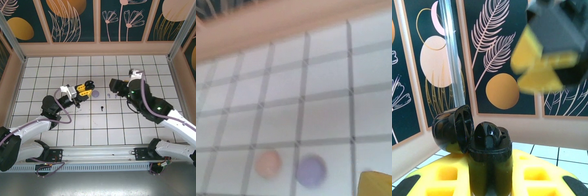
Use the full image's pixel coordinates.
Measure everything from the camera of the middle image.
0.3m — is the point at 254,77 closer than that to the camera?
No

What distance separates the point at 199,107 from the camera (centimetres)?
67.3cm

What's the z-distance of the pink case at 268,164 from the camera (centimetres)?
47.0cm

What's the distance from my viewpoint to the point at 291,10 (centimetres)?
64.3cm

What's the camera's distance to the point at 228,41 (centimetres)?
75.3cm

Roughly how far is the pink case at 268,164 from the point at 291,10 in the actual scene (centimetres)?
38.1cm

